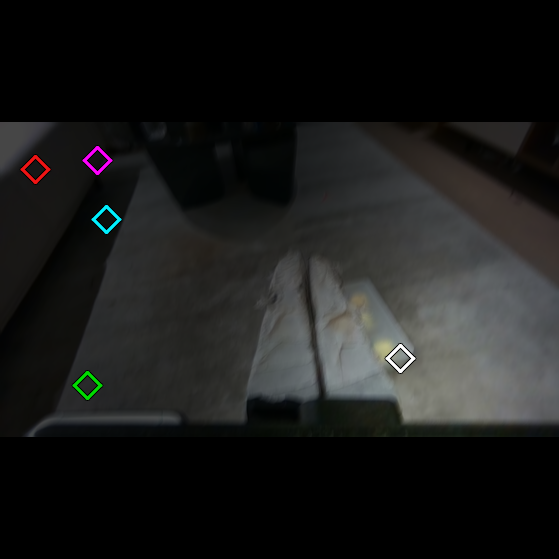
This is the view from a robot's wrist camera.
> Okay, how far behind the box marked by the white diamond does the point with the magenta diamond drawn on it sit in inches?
32
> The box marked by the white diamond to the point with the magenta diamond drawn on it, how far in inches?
68
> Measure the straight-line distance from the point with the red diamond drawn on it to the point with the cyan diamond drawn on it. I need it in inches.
16
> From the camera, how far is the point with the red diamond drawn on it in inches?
40
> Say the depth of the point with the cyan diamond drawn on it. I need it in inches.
56
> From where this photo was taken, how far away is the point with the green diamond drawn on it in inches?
31
